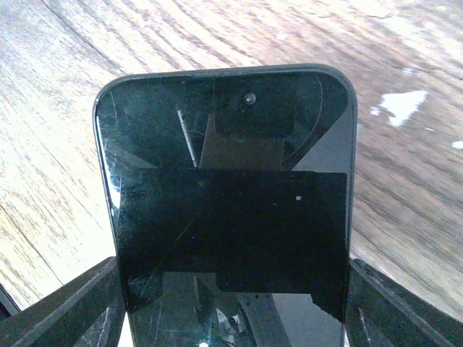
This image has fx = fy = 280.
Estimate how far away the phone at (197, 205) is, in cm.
8.3
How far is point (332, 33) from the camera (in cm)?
13.8
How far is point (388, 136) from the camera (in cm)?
13.1
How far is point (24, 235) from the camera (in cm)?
20.0
